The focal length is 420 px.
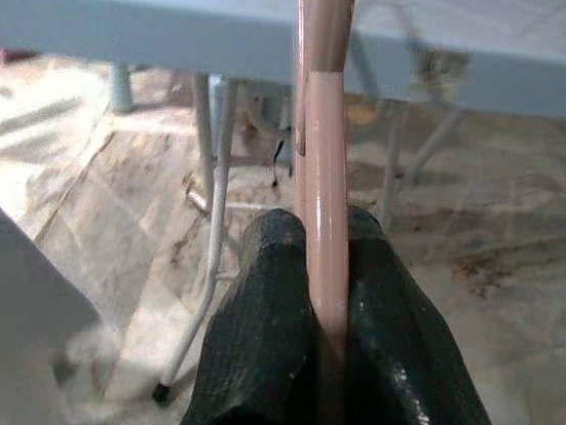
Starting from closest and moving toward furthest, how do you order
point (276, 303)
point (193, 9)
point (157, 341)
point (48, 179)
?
1. point (276, 303)
2. point (193, 9)
3. point (157, 341)
4. point (48, 179)

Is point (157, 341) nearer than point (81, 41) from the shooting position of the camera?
No

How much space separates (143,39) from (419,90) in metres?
0.175

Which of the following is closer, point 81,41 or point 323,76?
point 323,76

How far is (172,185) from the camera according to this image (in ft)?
4.126

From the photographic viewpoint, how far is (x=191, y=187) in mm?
1257

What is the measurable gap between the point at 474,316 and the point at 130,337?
788 mm

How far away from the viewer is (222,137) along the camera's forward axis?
30.60 inches

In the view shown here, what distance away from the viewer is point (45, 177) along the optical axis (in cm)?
123.1

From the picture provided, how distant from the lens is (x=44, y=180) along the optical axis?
47.98 inches

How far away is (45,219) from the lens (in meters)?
1.104

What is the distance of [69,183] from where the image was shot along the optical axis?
1.221 metres

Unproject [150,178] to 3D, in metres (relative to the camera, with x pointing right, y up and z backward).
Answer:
(-0.405, 0.106, -1.272)

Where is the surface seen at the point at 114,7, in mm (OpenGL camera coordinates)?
(-98, 120, -238)

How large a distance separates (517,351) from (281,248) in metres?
1.079

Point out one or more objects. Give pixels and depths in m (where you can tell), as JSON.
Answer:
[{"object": "table", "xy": [216, 210], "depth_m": 0.808}, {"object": "marbled stone floor", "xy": [504, 261]}]

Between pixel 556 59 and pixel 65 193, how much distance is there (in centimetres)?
122.3

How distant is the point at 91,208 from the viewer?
45.29 inches
